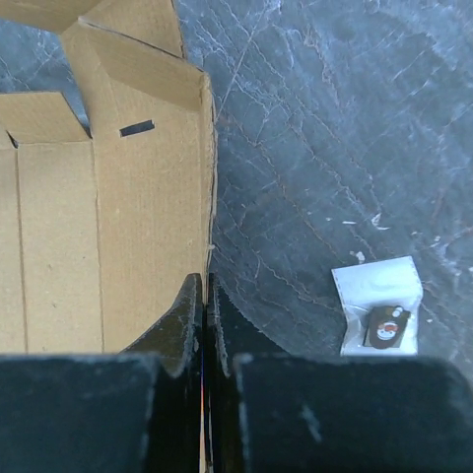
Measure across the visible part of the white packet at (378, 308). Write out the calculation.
Real span ≈ 4.6 cm
Edges: (344, 312), (419, 304)
Apparent span = sqrt((419 - 344)^2 + (312 - 304)^2) = 75 px
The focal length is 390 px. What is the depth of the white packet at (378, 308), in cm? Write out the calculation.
Distance from the camera = focal length * real span / apparent span = 390 * 4.6 / 75 = 23.9 cm
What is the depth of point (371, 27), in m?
0.231
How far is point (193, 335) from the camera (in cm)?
9.1
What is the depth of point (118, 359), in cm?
3.5
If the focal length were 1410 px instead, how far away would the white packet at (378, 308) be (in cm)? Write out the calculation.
Distance from the camera = focal length * real span / apparent span = 1410 * 4.6 / 75 = 86.5 cm
